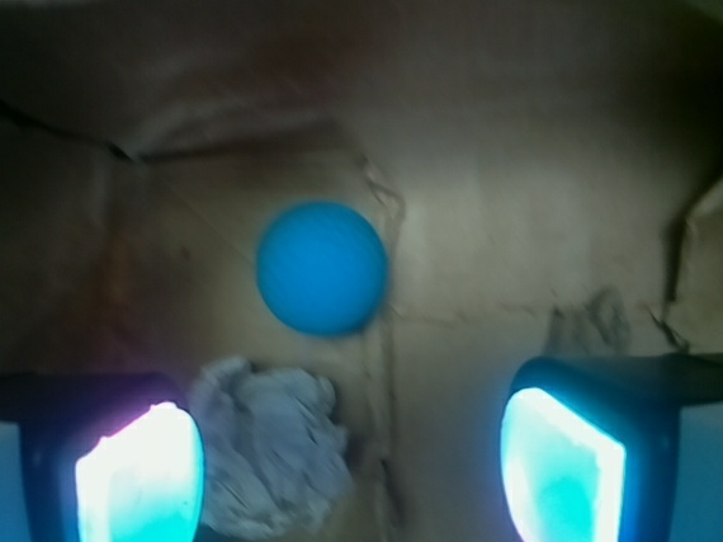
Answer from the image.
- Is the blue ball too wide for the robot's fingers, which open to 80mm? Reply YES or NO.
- NO.
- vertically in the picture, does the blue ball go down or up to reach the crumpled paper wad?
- Down.
